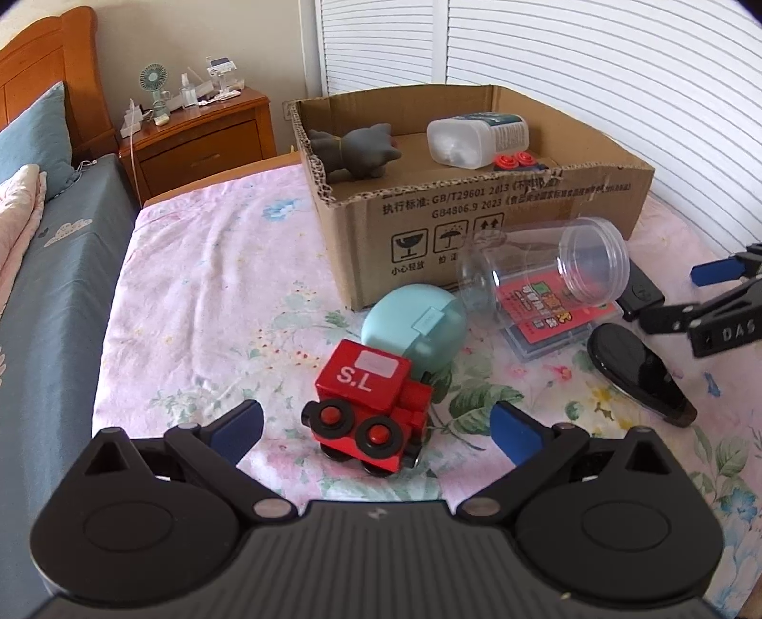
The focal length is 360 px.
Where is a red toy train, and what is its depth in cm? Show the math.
Location: (369, 415)
Edges: (316, 389), (424, 430)
Size in the image = √((424 − 316)² + (430 − 389)²) = 116 px
True size ≈ 5.0 cm
Depth = focal length × true size / size in the image = 360 × 5.0 / 116 = 15.5 cm
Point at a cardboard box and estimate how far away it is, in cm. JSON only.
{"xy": [385, 228], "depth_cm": 16.9}
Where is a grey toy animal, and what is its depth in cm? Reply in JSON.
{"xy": [363, 151], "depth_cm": 26.0}
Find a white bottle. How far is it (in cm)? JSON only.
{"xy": [469, 140], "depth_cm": 27.1}
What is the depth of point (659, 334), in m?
0.177
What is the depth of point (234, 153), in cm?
93.8
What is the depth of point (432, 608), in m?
0.037
